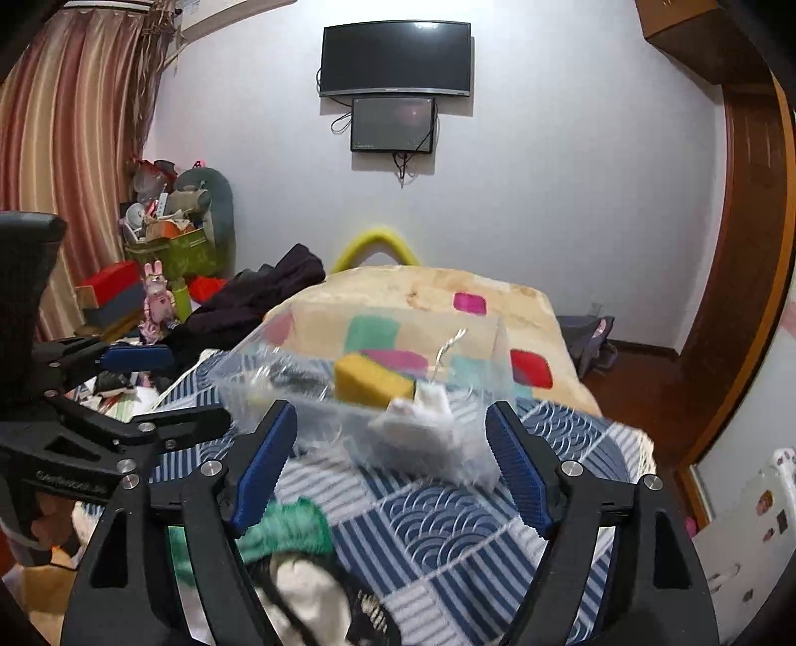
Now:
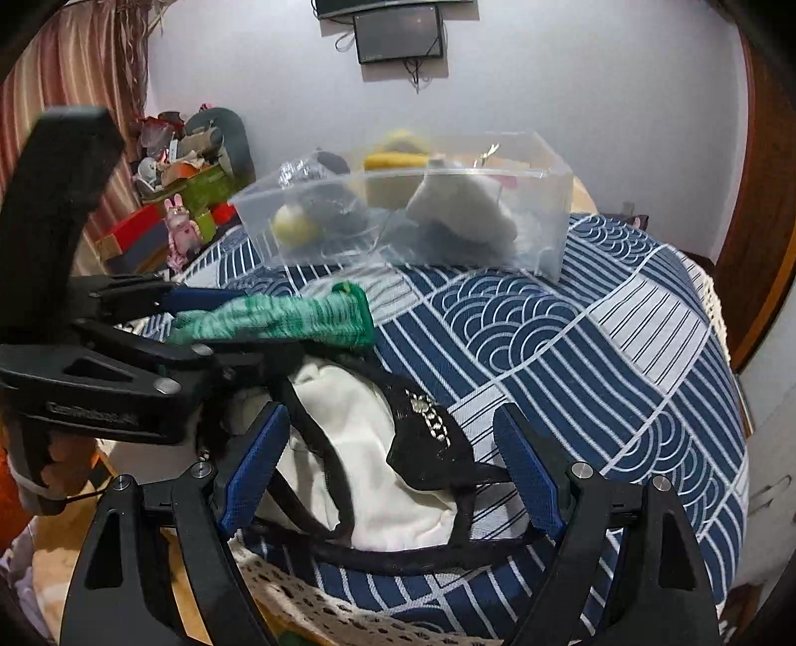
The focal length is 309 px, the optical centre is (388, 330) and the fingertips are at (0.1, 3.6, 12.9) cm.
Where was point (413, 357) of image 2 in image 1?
[363, 553]
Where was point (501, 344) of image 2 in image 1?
[433, 549]
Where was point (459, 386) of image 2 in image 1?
[396, 581]
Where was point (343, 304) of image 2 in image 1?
[308, 525]
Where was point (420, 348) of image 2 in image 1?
[369, 546]
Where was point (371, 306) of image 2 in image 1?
[333, 507]
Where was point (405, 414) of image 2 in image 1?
[357, 611]
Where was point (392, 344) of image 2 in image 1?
[348, 540]
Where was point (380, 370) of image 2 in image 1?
[338, 568]
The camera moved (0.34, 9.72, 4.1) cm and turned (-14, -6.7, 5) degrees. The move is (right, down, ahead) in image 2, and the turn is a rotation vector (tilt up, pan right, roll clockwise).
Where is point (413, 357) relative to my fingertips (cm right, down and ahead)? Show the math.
Same point in image 1: (363, 553)
Lens distortion: too large to triangulate
Depth: about 16.8 cm
Right of the camera = (x - centre x) * depth / focal length = (413 - 388) * 16.8 / 309 = 1.4 cm
Down from the camera = (y - centre y) * depth / focal length = (357 - 330) * 16.8 / 309 = 1.5 cm
From the fingertips = (right, down, depth) - fingertips = (1.4, 1.5, 16.8) - (0.1, 3.6, 12.9) = (1.3, -2.1, 3.9) cm
Between the fingers? no
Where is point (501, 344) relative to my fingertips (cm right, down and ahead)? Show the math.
Same point in image 1: (433, 549)
Lens distortion: too large to triangulate
Depth: about 16.0 cm
Right of the camera: about 6.2 cm
Down from the camera: about 0.8 cm
From the fingertips = (right, down, depth) - fingertips = (6.2, 0.8, 16.0) - (0.1, 3.6, 12.9) = (6.1, -2.8, 3.1) cm
Between the fingers? no
